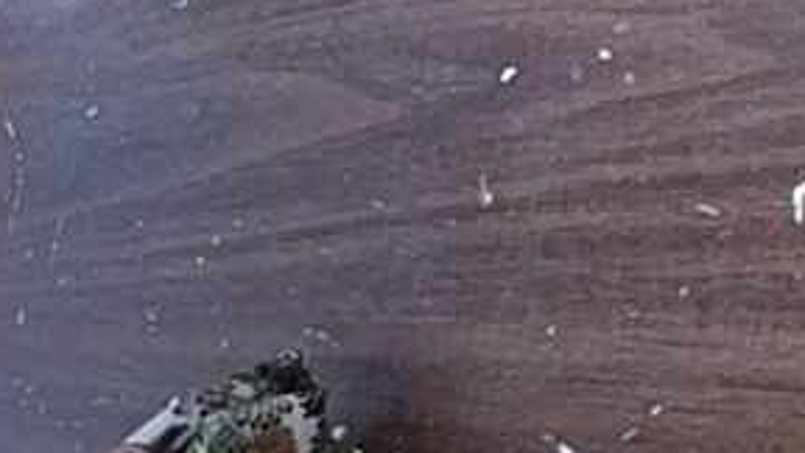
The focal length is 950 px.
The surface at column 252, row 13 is zero centimetres above the table.
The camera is fourteen centimetres above the table.
